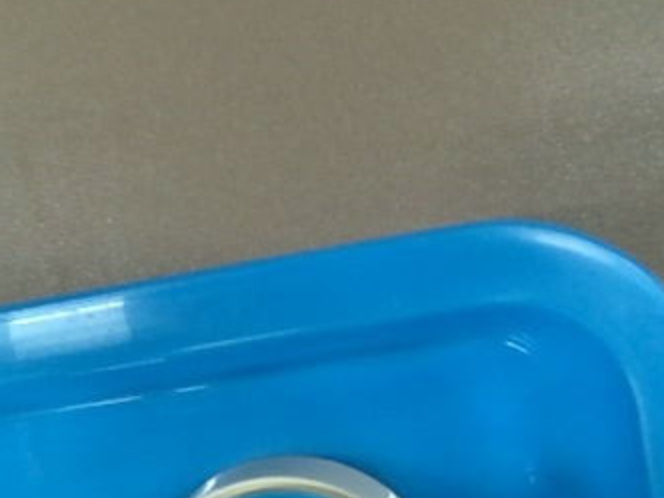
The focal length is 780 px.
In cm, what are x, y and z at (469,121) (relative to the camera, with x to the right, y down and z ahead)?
(2.8, -2.6, 15.8)

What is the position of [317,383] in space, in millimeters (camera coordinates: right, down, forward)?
(-3, 28, 161)

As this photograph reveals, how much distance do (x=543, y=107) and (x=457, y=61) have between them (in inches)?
0.77

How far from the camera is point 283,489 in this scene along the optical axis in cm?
14.8

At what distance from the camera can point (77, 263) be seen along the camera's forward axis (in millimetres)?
169

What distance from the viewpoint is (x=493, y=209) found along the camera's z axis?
15.8 cm

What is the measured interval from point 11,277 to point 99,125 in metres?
0.039

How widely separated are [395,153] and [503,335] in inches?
1.69

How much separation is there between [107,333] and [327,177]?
0.055 meters

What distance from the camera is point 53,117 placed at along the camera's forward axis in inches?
6.62

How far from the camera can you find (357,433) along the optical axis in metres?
0.160

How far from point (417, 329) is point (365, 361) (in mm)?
20

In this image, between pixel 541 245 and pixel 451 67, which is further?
pixel 451 67

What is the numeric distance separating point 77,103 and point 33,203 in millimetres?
24

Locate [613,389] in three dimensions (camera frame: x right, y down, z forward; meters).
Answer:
(0.049, 0.024, 0.131)

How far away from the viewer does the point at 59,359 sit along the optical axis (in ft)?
0.446

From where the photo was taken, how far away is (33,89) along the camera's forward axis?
0.168 metres

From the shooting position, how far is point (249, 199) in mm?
164

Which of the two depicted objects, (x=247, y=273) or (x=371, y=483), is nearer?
(x=247, y=273)

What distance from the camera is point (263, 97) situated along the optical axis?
163 millimetres

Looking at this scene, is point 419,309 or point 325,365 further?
point 325,365
